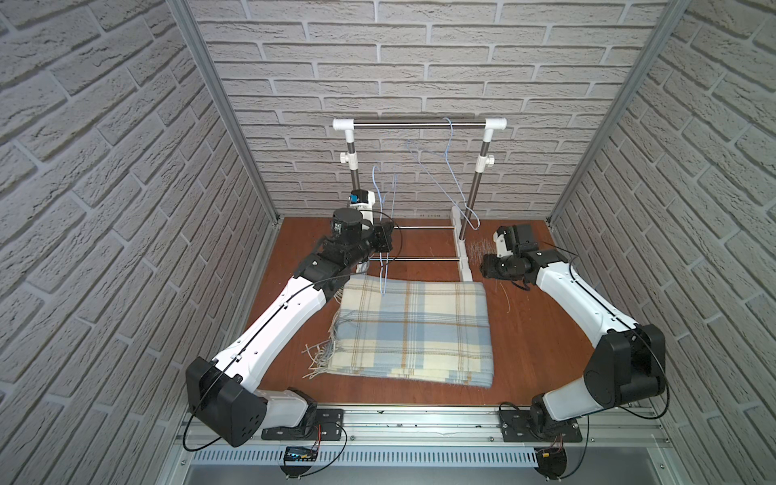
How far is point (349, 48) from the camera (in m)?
0.783
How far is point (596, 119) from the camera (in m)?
0.938
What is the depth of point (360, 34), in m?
0.763
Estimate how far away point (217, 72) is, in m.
0.834
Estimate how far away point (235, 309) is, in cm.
100.4
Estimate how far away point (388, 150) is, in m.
1.014
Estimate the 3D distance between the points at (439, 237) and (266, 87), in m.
0.766
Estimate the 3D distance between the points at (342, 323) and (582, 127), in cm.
99.1
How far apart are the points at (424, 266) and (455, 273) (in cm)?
11.4
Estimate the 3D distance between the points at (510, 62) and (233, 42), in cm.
75.1
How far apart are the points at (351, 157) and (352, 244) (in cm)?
34.6
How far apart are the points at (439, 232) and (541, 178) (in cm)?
43.5
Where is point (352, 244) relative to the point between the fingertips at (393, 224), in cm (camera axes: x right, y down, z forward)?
-7.7, 5.2, -17.6
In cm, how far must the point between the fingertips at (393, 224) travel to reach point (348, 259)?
20.0
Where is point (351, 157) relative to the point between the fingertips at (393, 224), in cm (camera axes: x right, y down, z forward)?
-11.8, -19.0, 6.8
